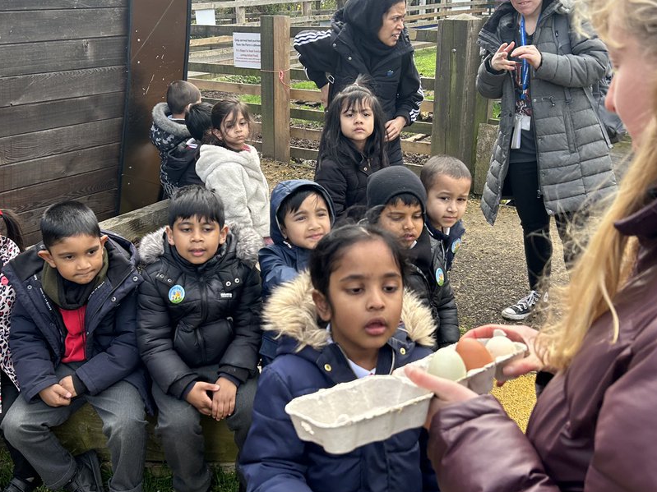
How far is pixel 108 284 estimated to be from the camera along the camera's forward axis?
9.65 feet

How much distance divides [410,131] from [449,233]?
4.63m

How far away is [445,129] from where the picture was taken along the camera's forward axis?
7057 millimetres

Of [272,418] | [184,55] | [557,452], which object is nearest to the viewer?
[557,452]

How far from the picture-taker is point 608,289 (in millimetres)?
1118

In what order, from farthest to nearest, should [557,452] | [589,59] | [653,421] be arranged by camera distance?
[589,59], [557,452], [653,421]

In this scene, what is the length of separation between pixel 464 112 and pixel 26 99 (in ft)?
13.4

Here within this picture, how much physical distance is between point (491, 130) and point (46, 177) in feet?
13.4

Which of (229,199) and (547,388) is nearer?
(547,388)

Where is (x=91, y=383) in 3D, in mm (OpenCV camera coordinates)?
(-968, 561, 2890)

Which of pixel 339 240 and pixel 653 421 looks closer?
pixel 653 421

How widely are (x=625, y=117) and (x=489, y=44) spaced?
11.6ft

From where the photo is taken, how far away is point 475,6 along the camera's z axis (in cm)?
2412

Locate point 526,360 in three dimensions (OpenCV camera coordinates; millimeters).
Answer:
(433, 250, 1579)

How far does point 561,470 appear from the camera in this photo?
1056 mm

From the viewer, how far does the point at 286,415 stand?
186 cm

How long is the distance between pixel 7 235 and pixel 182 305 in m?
1.07

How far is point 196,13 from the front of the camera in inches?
485

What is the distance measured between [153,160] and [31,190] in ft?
3.33

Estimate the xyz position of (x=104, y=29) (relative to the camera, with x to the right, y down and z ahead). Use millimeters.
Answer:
(-1535, -1483, 4875)

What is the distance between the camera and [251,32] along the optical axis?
327 inches

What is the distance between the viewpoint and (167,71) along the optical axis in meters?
5.30

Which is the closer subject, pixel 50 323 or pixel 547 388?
pixel 547 388
